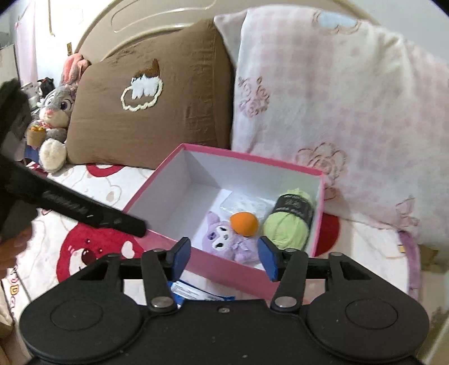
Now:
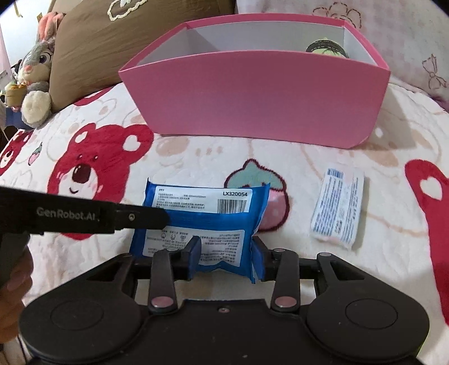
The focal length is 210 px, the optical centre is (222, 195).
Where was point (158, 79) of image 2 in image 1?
[146, 235]
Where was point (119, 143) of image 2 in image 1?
[119, 244]
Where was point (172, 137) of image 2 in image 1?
hidden
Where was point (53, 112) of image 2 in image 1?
[68, 162]
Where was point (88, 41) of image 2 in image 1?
[103, 119]
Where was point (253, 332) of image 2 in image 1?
on the gripper
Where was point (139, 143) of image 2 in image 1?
[133, 253]
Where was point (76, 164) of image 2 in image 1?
[85, 247]
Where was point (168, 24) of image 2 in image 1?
[170, 137]
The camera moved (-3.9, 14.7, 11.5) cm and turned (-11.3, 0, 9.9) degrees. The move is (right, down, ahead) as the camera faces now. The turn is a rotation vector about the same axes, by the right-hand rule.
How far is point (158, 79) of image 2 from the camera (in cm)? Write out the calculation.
Same point in image 1: (146, 235)
Lens distortion: too large to triangulate
Depth ~ 19.5 cm
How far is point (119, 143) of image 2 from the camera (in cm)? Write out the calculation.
Same point in image 1: (119, 244)
Lens distortion: too large to triangulate
Depth ~ 30.2 cm
